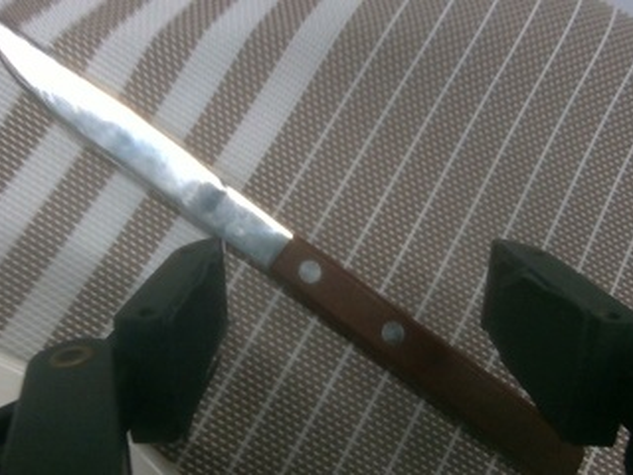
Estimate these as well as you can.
What distance is the striped placemat at x=493, y=129 from the camera at? Measure in centimetres. Answer: 14.1 centimeters
How far away from the viewer does the knife at x=343, y=297 sit? Measure in centimetres. Answer: 12.2 centimeters
Depth check: which is nearer the camera, the surface at x=598, y=311 or the surface at x=28, y=329? Answer: the surface at x=598, y=311
